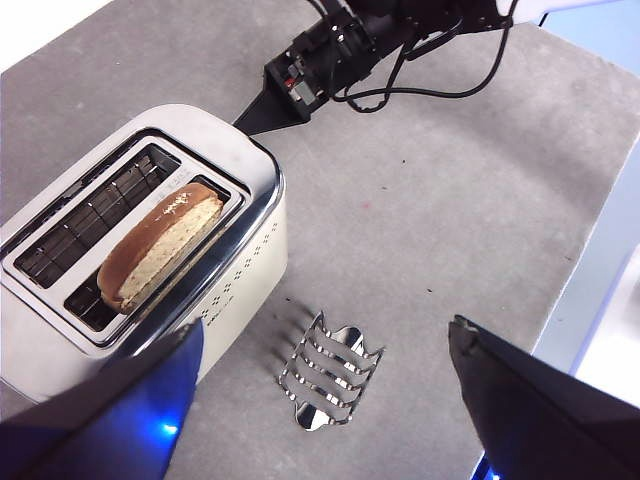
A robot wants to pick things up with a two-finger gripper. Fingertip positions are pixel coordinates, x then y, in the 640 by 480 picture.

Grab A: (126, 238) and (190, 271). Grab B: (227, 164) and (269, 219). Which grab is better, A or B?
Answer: A

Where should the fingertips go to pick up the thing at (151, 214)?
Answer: [[114, 239], [179, 289]]

